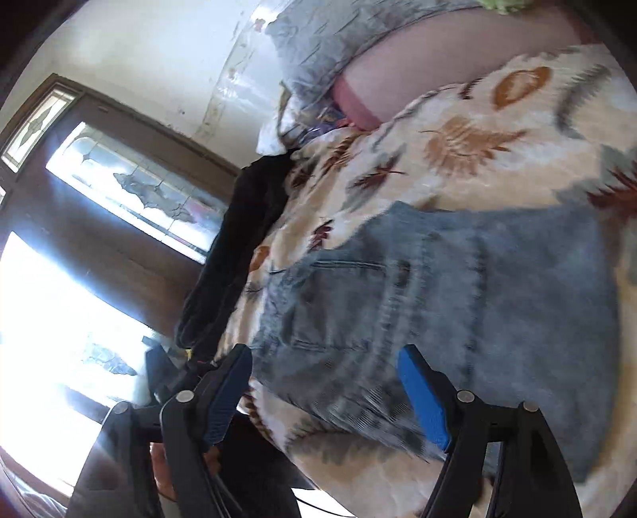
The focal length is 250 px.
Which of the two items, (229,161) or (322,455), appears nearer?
(322,455)

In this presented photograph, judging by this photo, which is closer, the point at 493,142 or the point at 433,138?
the point at 493,142

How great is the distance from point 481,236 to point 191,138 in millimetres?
1493

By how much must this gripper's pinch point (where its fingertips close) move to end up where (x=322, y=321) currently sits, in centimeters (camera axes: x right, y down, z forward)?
(-0.1, 1.0, 14.4)

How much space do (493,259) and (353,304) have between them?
5.93 inches

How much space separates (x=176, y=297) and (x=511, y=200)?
122.3 cm

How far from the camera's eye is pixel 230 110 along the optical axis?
0.96 meters

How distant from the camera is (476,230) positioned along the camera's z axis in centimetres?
16.9

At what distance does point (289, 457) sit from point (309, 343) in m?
0.16

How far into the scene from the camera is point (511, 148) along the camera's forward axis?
182 millimetres

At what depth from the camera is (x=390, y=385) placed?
0.17 meters

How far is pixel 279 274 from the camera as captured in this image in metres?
0.40

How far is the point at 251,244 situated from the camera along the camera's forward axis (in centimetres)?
67.5

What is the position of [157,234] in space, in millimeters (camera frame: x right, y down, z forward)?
(-817, -225, 996)

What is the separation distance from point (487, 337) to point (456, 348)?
2.5 centimetres

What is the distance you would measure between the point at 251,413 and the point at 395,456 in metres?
0.28

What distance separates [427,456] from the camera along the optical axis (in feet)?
0.39

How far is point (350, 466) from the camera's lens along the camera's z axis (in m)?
0.18

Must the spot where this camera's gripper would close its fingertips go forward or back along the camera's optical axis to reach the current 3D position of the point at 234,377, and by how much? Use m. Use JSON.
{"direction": "back", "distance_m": 0.041}

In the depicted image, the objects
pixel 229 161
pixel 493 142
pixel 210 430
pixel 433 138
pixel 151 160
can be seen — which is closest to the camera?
pixel 210 430

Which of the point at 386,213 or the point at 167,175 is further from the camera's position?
the point at 167,175

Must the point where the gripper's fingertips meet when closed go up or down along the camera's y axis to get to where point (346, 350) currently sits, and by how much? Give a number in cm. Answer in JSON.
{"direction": "down", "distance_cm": 3.2}

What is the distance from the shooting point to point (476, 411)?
0.204ft

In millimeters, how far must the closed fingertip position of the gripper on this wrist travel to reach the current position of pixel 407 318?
105

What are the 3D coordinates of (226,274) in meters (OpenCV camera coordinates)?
(-0.269, -0.016, 0.650)

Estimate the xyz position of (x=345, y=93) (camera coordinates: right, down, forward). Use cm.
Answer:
(6.1, -49.9, 51.4)

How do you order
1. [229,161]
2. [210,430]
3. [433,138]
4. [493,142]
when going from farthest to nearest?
[229,161]
[433,138]
[493,142]
[210,430]
